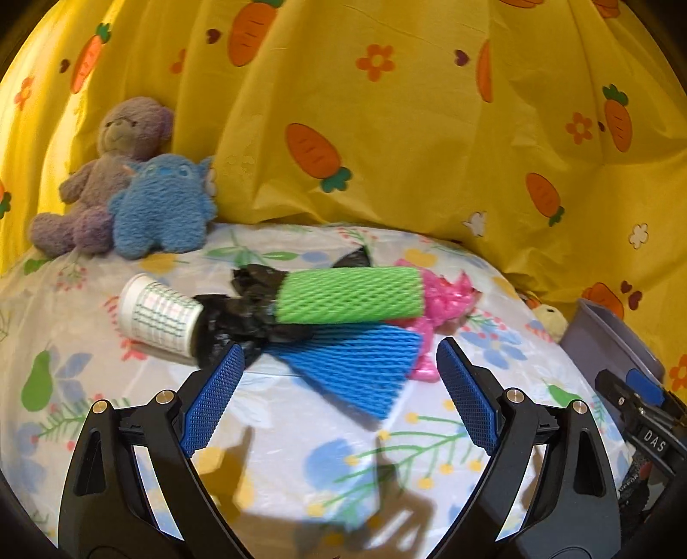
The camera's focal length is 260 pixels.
Seen from the camera, point (542, 204) lies at a depth of 49.1 centimetres.
The depth gap between point (264, 457) and the farther point (474, 355) is 12.8 centimetres.
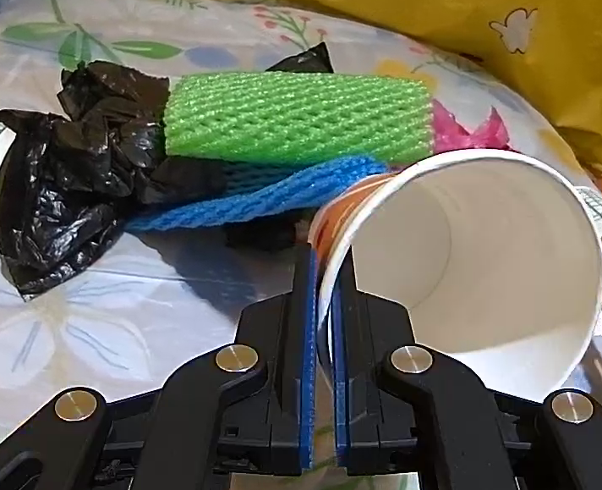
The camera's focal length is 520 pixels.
Seen from the camera, point (405, 327) lies at a depth of 9.6 centimetres.
The depth gap between point (289, 393) and the farther point (247, 480) is 9.6 centimetres.
